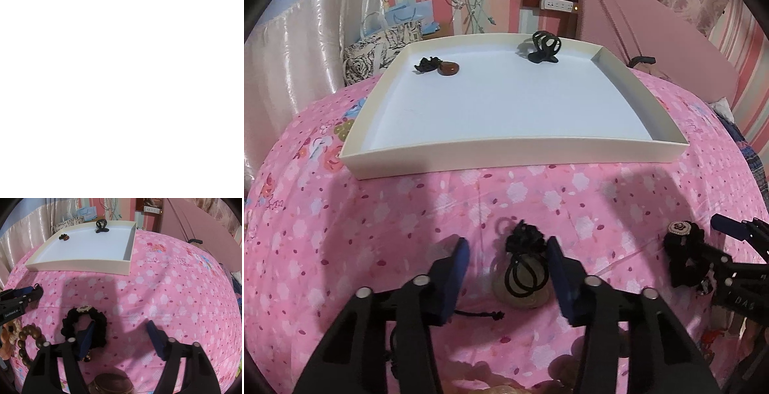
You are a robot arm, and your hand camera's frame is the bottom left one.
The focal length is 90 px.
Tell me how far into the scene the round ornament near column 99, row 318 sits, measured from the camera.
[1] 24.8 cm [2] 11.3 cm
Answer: 2
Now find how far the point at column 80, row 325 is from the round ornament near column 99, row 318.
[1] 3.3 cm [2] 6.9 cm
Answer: 1
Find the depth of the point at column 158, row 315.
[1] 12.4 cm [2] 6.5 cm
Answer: 1
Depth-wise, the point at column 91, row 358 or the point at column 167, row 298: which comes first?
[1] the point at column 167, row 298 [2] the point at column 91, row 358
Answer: 2
